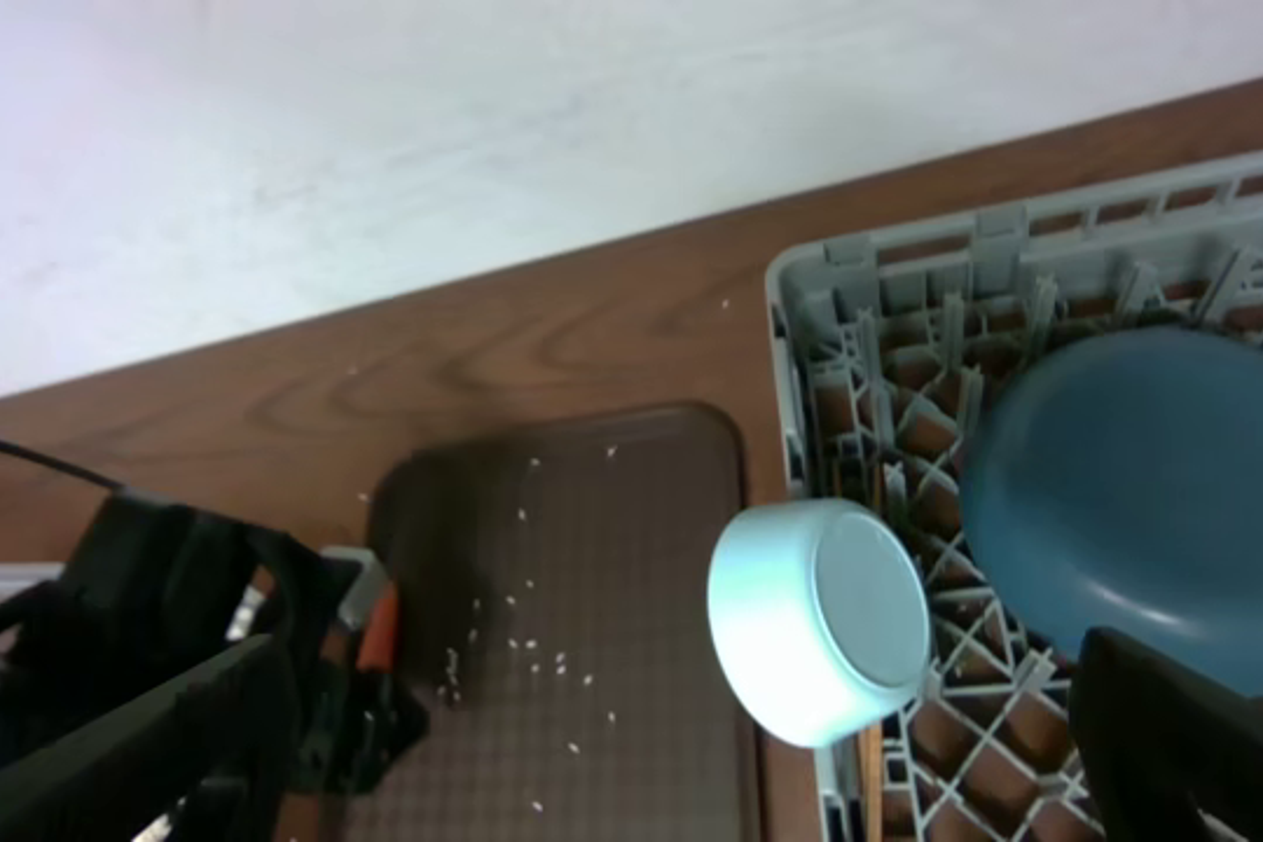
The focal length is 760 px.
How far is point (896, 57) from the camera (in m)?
0.536
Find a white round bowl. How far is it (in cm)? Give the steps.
Location: (819, 620)
Endpoints: (798, 504), (841, 737)
Span in the image = √((841 - 798)² + (737 - 504)²) = 237 px
Actual span ≈ 10.4 cm
Depth = focal length × actual span / span in the image = 760 × 10.4 / 237 = 33.4 cm
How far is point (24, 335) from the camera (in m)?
0.742
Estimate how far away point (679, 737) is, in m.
0.474
